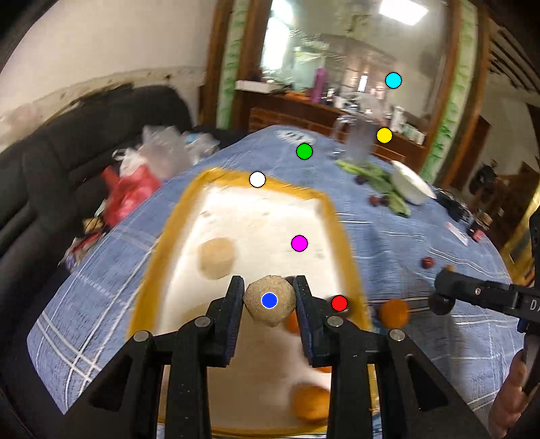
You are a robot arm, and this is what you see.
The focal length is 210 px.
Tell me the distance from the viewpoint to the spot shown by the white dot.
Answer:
roughly 29.9cm
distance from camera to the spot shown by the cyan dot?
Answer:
roughly 90.1cm
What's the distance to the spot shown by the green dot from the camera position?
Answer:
roughly 53.2cm
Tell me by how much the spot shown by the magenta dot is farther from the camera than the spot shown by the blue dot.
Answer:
roughly 16.4cm
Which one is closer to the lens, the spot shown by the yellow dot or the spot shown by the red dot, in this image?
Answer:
the spot shown by the red dot
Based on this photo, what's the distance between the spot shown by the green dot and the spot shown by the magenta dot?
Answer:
roughly 35.1cm
